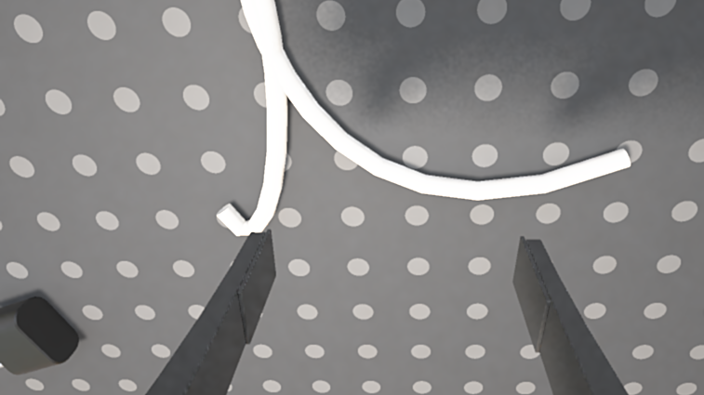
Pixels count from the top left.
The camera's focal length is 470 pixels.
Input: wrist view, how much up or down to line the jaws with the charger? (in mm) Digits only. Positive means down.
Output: 85
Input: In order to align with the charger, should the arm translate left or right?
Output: left
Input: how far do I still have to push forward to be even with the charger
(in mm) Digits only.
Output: 58
